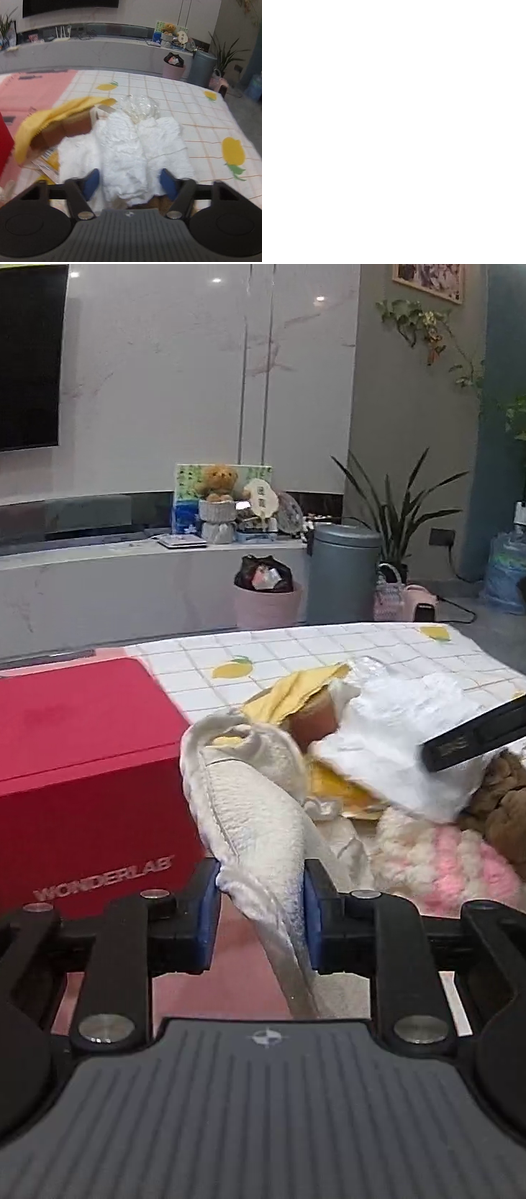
Which of these two is further from the camera: pixel [206, 132], the lemon-print cloth at [203, 112]? Answer in a sentence. Answer: The lemon-print cloth at [203, 112] is deeper.
Is it the case that pixel [160, 9] is closer to the camera than pixel [31, 129]? Reply YES or NO. Answer: NO
distance from camera to pixel [198, 141]? Tell me briefly. Answer: Around 27 centimeters.
What depth would a depth sensor at the camera report for pixel [63, 26]? Tell me briefly. Answer: Looks like 133 centimeters.
Is the camera more than 300 centimeters away from pixel [100, 36]? Reply YES or NO. Answer: NO
